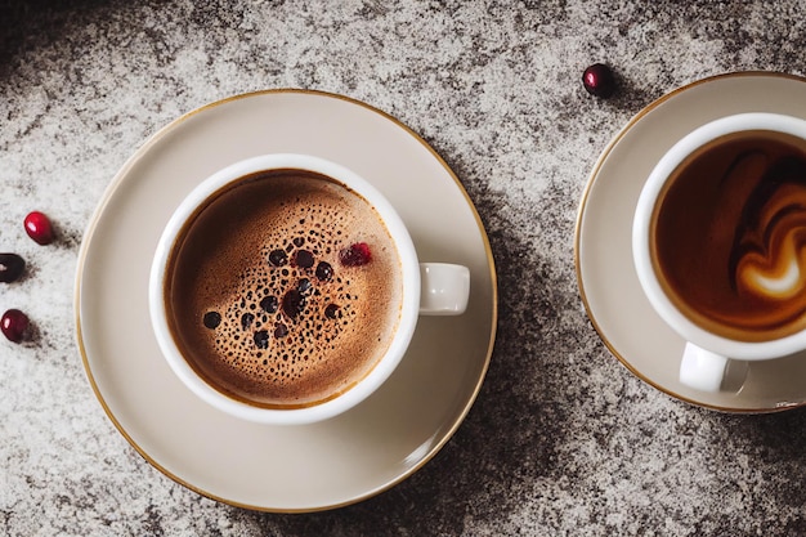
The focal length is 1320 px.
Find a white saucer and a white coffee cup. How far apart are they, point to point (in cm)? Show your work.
White saucer: pixel (227, 438), depth: about 48.2 cm
White coffee cup: pixel (415, 290), depth: about 44.2 cm
Difference in the image plane: about 8.8 cm
Depth difference = 48.2 - 44.2 = 4.0 cm
Straight-line distance = sqrt(difference in the image plane^2 + depth difference^2) = sqrt(8.8^2 + 4.0^2) = 9.7 cm
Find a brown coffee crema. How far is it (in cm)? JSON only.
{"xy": [283, 289], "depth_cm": 45.9}
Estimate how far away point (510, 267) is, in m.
0.516
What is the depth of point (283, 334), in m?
0.461
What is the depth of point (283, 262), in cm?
46.1
